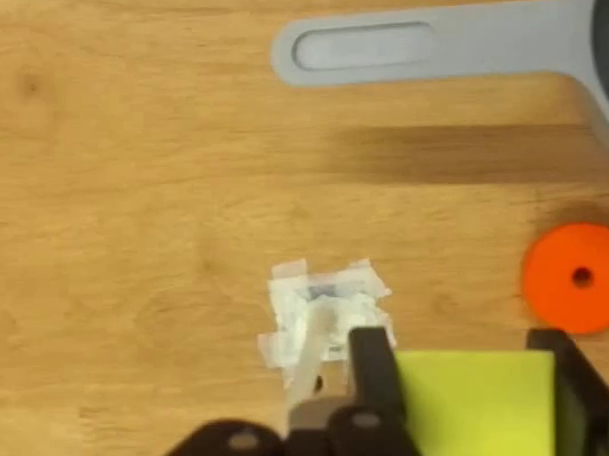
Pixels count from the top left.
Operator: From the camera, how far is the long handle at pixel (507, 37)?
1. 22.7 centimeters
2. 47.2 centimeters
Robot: 1
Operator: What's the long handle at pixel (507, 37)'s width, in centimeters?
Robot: 1.8 centimeters.
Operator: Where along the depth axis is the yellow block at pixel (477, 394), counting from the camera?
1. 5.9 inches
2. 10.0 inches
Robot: 1
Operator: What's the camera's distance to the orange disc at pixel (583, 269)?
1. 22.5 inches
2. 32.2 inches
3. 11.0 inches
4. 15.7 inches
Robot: 3
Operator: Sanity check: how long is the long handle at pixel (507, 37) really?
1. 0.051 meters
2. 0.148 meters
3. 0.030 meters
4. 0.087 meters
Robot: 4
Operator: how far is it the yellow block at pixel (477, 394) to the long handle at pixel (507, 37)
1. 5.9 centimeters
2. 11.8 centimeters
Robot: 2
